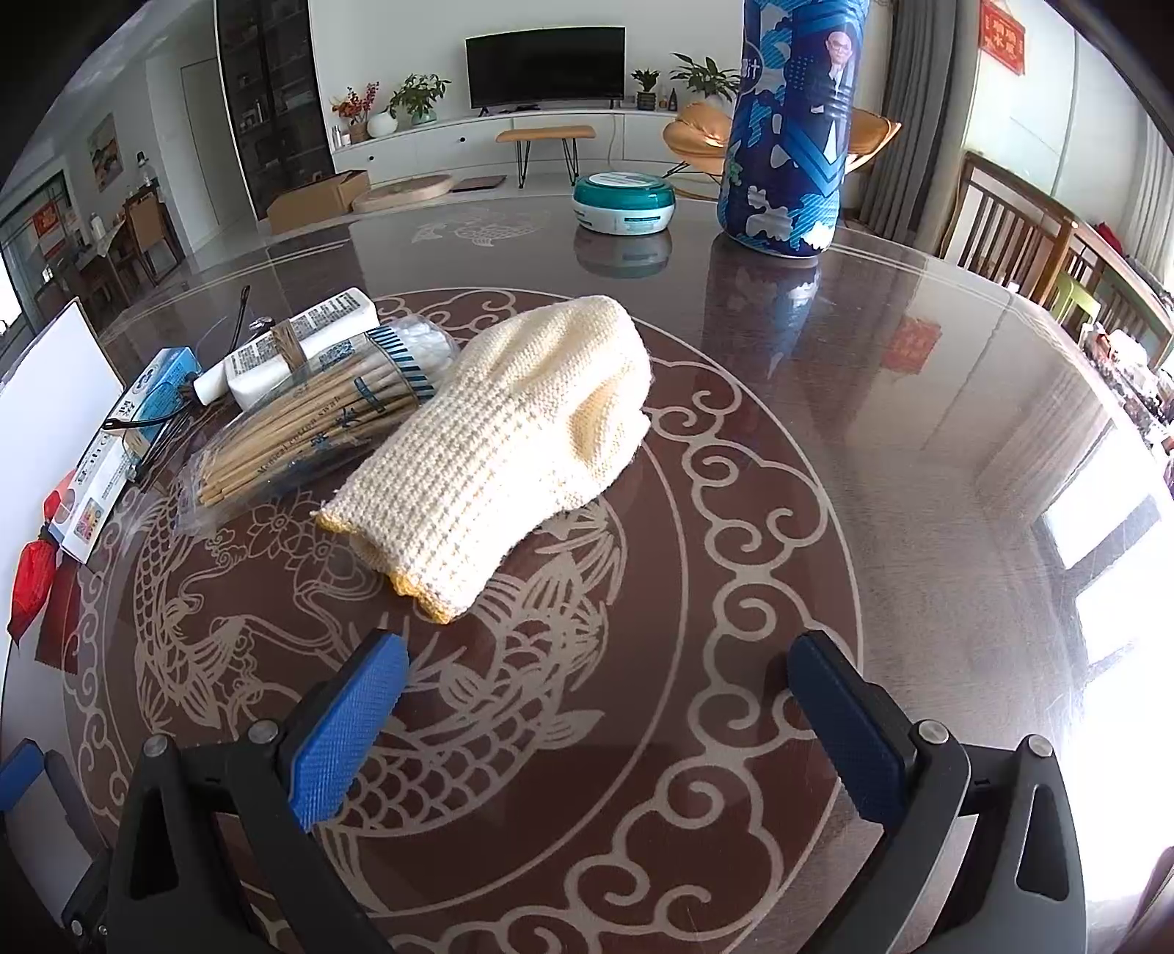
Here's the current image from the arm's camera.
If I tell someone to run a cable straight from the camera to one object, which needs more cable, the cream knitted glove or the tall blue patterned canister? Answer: the tall blue patterned canister
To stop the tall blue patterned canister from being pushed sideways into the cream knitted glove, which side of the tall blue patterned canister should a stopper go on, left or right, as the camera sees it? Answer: left
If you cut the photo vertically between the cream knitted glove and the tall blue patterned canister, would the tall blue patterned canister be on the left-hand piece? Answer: no
